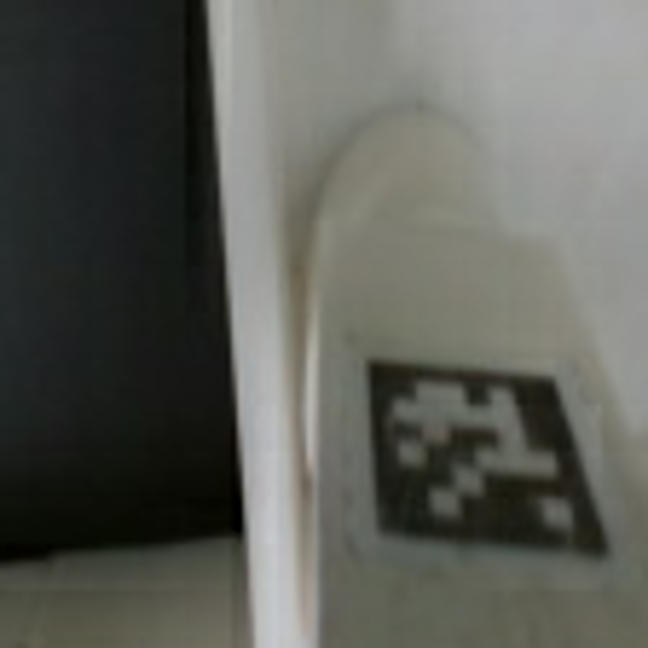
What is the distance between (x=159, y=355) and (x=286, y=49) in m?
0.037

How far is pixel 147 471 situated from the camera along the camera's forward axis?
0.510ft

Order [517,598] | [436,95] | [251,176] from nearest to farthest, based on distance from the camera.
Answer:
[517,598], [251,176], [436,95]

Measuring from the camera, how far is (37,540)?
159 millimetres

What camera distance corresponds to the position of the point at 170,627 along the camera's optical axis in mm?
148

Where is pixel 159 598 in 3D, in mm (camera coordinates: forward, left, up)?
(151, 27, -25)

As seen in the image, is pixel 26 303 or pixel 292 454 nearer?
pixel 292 454

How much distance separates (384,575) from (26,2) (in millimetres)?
89

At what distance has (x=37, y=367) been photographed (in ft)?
0.497

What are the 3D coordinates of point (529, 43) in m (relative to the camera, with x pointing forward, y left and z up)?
(0.136, -0.031, 0.024)

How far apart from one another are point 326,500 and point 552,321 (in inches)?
1.43

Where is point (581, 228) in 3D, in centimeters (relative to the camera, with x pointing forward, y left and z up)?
(14.3, -4.0, 0.8)

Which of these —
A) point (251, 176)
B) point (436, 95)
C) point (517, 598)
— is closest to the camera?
point (517, 598)

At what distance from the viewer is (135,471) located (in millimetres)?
155

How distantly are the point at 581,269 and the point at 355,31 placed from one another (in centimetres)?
4.2

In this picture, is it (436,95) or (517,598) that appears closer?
(517,598)

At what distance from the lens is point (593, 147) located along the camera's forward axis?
0.458ft

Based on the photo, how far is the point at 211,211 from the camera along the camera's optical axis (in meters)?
0.145

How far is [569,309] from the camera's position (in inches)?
4.25

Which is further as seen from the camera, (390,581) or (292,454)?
(292,454)

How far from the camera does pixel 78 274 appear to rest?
0.148 meters
